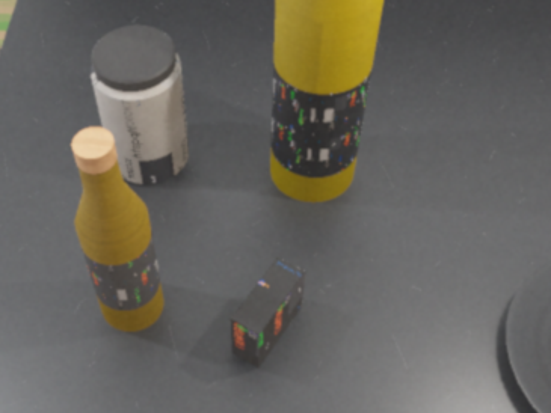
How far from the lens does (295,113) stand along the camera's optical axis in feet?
2.368

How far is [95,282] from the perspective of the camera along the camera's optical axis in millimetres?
665

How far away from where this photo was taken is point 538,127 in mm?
886

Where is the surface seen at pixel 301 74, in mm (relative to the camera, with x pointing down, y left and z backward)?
(-112, -20, -681)

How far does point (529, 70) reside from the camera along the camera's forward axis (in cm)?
93.9

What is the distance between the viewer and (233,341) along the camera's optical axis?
2.262 ft

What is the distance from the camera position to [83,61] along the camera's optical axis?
36.91 inches

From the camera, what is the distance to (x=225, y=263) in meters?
0.769

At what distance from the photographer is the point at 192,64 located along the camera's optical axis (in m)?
0.937

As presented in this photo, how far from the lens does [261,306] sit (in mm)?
666
